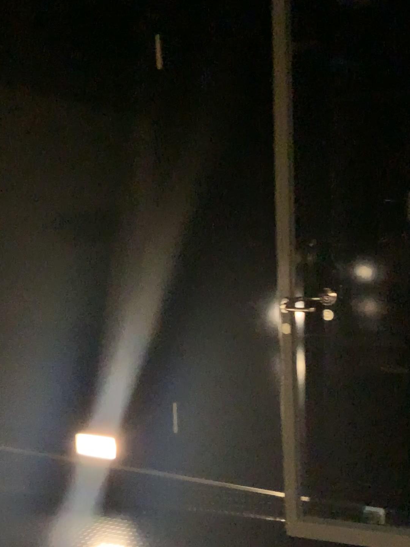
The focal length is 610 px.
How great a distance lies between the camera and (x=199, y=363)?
3.12 m

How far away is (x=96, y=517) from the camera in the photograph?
3.24 m

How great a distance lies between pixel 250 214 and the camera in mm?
2872

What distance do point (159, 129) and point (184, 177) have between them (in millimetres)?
277

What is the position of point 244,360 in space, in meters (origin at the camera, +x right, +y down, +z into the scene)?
(0.20, 0.43, 3.00)

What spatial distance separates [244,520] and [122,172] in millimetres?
1817

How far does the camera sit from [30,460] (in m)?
3.69

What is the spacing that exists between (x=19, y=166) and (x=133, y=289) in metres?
0.97

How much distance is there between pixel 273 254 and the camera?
2834 millimetres

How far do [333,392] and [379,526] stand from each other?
0.60 m

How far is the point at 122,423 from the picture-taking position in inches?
132

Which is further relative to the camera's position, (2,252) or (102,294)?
(2,252)

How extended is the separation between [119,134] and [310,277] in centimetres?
123

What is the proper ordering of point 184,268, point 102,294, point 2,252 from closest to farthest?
point 184,268 → point 102,294 → point 2,252

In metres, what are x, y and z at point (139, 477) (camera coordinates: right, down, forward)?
(-0.36, 1.10, 3.36)

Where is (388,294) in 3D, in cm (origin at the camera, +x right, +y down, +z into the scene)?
(80, 9, 263)

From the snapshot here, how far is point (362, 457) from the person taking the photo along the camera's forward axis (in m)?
2.78

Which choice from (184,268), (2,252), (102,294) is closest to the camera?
(184,268)

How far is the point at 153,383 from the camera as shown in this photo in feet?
10.7

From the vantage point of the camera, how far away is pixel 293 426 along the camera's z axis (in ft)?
9.55

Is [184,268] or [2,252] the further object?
[2,252]

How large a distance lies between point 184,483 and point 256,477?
0.42m
